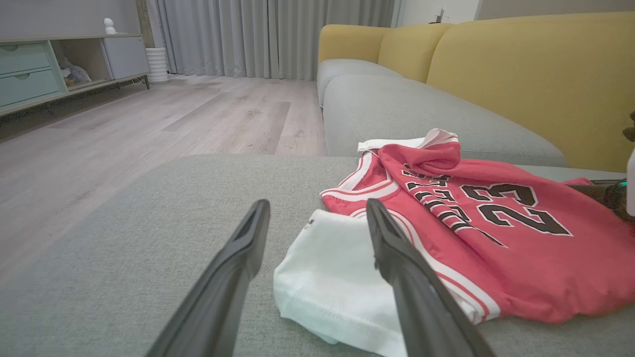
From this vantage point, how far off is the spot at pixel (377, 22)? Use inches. 120
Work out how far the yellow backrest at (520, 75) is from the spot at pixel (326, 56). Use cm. 209
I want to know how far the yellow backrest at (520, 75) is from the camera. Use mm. 791
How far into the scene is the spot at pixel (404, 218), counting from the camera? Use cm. 23
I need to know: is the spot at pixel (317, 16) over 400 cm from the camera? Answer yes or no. No
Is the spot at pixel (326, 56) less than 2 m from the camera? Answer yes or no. No
